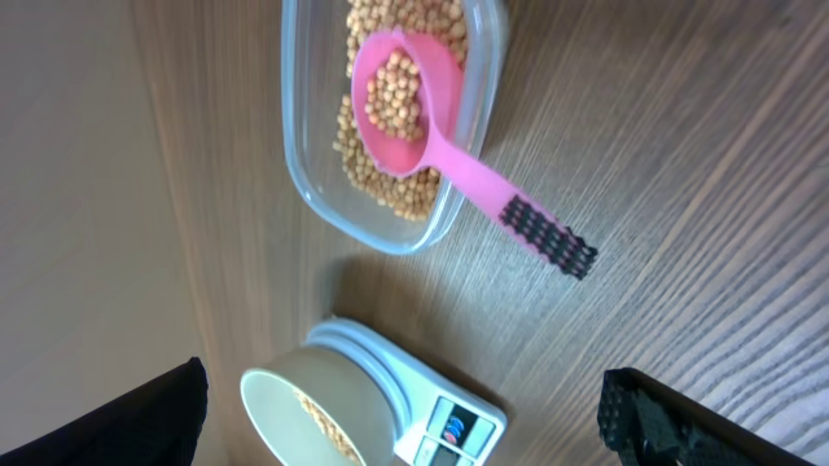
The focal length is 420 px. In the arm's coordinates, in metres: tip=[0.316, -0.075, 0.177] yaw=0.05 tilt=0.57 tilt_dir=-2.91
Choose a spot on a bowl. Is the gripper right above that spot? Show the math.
Bowl: at (315, 31)
Spot straight below the gripper: (542, 219)
Offset right in the picture ~ -0.146 m
Offset up in the picture ~ 0.057 m
Picture right, in the arm's axes = (cos(yaw), sin(yaw)) = (cos(0.05), sin(0.05)) = (0.999, 0.050)
Picture up, in the arm's axes = (-sin(yaw), cos(yaw)) = (-0.050, 0.999)
Move = offset right * picture right + offset up * picture up = -0.146 * (0.999, 0.050) + 0.057 * (-0.050, 0.999) = (-0.149, 0.050) m
Goal = tip + move = (0.316, -0.075) + (-0.149, 0.050) = (0.167, -0.025) m
Length of the move = sqrt((-0.149)**2 + 0.050**2) = 0.157 m
Lined up (within 0.02 m)? 0.157 >= 0.02, so no
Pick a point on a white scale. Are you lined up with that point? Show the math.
White scale: at (450, 426)
Spot straight below the gripper: (542, 219)
Offset right in the picture ~ -0.067 m
Offset up in the picture ~ -0.276 m
Picture right, in the arm's axes = (cos(yaw), sin(yaw)) = (cos(0.05), sin(0.05)) = (0.999, 0.050)
Picture up, in the arm's axes = (-sin(yaw), cos(yaw)) = (-0.050, 0.999)
Move = offset right * picture right + offset up * picture up = -0.067 * (0.999, 0.050) + (-0.276) * (-0.050, 0.999) = (-0.053, -0.279) m
Goal = tip + move = (0.316, -0.075) + (-0.053, -0.279) = (0.263, -0.354) m
Length of the move = sqrt((-0.053)**2 + (-0.279)**2) = 0.284 m
Lined up (within 0.02 m)? 0.284 >= 0.02, so no
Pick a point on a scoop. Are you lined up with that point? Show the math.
Scoop: at (402, 157)
Spot straight below the gripper: (542, 219)
Offset right in the picture ~ -0.097 m
Offset up in the picture ~ -0.008 m, after correcting for the viewing angle (in raw pixels, the point is above the landing spot)
Picture right, in the arm's axes = (cos(yaw), sin(yaw)) = (cos(0.05), sin(0.05)) = (0.999, 0.050)
Picture up, in the arm's axes = (-sin(yaw), cos(yaw)) = (-0.050, 0.999)
Move = offset right * picture right + offset up * picture up = -0.097 * (0.999, 0.050) + (-0.008) * (-0.050, 0.999) = (-0.097, -0.013) m
Goal = tip + move = (0.316, -0.075) + (-0.097, -0.013) = (0.219, -0.088) m
Length of the move = sqrt((-0.097)**2 + (-0.013)**2) = 0.098 m
Lined up (within 0.02 m)? 0.098 >= 0.02, so no
